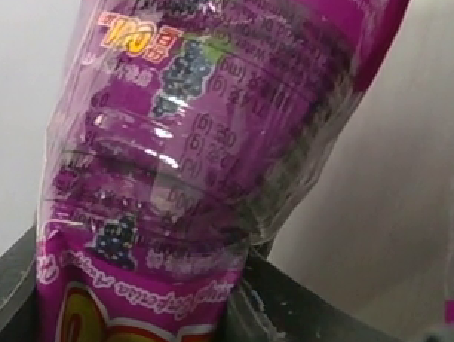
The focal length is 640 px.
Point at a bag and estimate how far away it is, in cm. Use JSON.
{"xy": [212, 76], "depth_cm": 8.9}
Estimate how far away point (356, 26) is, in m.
0.10
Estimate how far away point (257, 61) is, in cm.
9.1
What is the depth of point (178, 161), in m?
0.09
